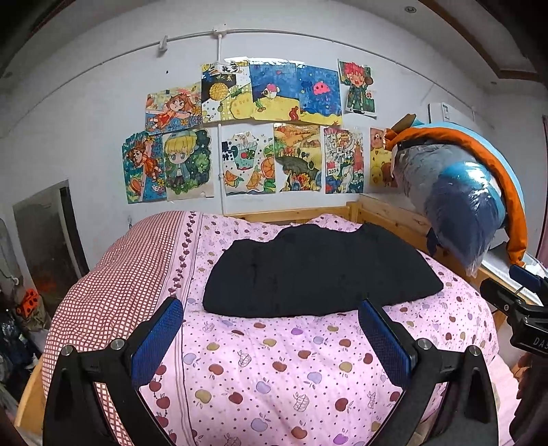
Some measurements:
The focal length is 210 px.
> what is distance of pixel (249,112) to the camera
approximately 35.7 inches
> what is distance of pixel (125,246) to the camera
approximately 19.6 inches
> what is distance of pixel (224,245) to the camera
approximately 27.0 inches
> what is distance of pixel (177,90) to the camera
approximately 31.5 inches
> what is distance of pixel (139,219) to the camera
approximately 39.2 inches
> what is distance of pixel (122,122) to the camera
approximately 31.2 inches
